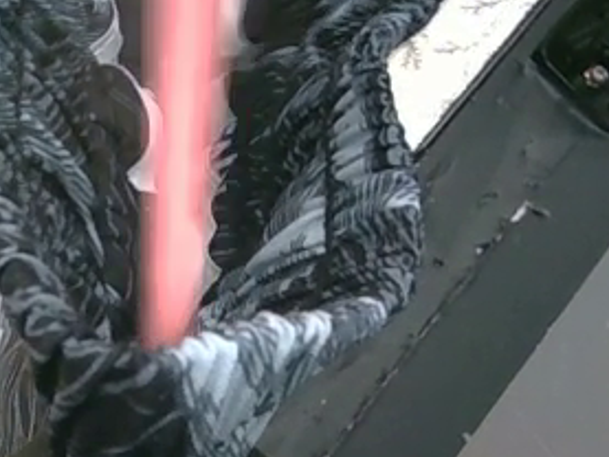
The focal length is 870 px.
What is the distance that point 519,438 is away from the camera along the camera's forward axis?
0.487 meters

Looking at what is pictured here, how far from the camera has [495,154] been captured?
0.513 meters

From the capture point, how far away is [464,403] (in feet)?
1.568

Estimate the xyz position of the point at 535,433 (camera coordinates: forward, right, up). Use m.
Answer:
(0.491, 0.124, -0.113)

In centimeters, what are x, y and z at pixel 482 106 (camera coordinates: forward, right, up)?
(51.5, 9.9, 6.9)

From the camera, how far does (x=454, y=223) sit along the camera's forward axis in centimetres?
49.5

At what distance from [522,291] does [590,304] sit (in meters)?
0.044

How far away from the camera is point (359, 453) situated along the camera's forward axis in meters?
0.451

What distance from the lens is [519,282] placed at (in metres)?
0.504

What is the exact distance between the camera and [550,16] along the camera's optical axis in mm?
544

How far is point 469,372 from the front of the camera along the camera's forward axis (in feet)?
1.582

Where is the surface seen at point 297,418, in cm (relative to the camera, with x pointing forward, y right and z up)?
(44.2, -0.4, -9.7)

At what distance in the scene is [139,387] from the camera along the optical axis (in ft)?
0.255
